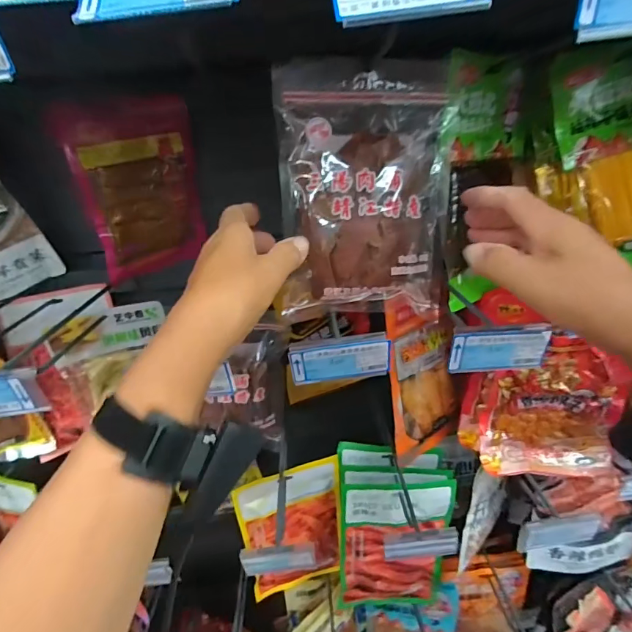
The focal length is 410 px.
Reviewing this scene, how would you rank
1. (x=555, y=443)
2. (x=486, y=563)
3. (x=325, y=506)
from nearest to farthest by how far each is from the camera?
(x=555, y=443), (x=325, y=506), (x=486, y=563)

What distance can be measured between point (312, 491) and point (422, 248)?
0.406 meters

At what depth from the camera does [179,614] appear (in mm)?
1001

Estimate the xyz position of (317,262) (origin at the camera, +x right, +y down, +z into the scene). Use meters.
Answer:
(0.001, -0.053, 0.413)

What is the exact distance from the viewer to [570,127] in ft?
1.572

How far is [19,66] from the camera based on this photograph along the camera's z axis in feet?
1.420

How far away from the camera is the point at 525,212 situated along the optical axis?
0.292 meters

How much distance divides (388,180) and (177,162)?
333mm

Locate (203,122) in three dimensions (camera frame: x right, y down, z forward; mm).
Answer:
(-152, -262, 558)

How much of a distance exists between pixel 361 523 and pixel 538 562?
35.3 cm

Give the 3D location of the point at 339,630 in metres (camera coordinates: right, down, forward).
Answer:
(0.042, 0.558, 0.735)

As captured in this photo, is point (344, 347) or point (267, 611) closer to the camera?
point (344, 347)

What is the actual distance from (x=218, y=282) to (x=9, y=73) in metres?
0.177

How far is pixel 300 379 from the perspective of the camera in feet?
1.190

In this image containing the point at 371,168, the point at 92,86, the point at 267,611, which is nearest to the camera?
the point at 371,168

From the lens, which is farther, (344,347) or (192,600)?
(192,600)

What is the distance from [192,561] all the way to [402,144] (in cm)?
108.2

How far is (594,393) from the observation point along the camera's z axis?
514 mm

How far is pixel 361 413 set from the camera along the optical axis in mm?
757

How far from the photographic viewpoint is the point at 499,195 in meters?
0.313

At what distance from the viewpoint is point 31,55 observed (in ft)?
1.425

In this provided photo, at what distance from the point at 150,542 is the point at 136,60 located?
516 millimetres

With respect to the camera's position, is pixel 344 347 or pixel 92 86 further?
pixel 92 86
